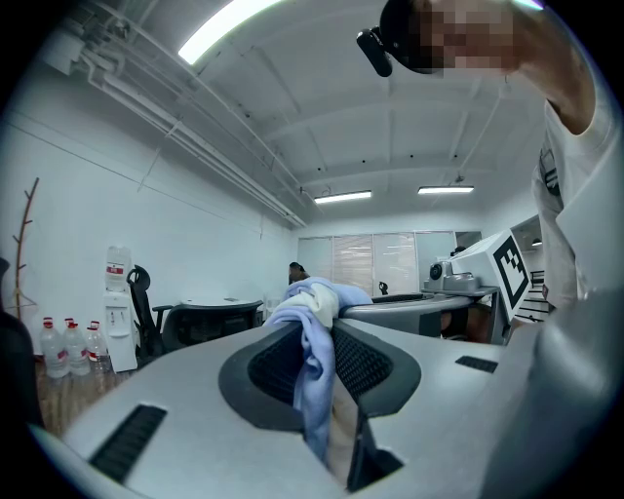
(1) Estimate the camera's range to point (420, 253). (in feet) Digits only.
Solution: 10.1
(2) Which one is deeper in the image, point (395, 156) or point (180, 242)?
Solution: point (395, 156)
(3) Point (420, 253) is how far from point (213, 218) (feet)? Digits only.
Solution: 14.4
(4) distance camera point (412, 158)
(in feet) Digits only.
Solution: 8.1
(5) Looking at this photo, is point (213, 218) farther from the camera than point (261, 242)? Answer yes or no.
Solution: No.
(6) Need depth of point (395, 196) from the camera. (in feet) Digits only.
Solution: 11.5
